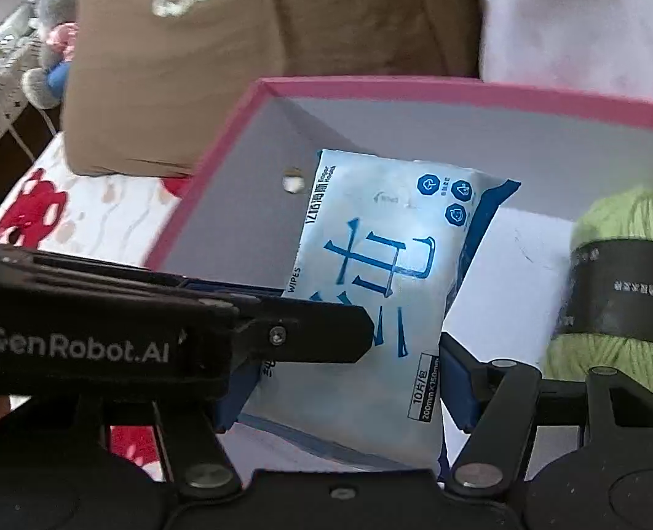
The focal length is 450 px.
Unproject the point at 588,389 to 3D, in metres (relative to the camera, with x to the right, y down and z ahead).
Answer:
(0.052, 0.026, 0.079)

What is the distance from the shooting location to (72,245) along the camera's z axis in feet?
1.74

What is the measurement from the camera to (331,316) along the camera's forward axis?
0.368 ft

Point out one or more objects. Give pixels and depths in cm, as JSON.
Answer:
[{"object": "pink box", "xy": [503, 91], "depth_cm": 17.9}]

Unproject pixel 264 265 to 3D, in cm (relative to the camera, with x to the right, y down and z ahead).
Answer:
(-4.3, 0.0, 31.5)

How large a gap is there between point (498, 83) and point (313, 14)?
0.12 meters

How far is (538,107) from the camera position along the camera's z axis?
0.18m

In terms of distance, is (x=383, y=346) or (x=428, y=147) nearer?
(x=383, y=346)

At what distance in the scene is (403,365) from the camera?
124mm

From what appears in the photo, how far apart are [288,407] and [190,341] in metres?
0.06

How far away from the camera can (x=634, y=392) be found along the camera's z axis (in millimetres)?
74

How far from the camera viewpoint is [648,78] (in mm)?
153

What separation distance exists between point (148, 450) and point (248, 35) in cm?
31.3

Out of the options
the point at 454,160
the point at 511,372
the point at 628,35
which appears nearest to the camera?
the point at 511,372

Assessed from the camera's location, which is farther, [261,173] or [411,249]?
[261,173]

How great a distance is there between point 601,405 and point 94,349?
87 mm

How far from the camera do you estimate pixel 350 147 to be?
11.62 inches

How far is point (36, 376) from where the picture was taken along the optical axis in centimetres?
6.3
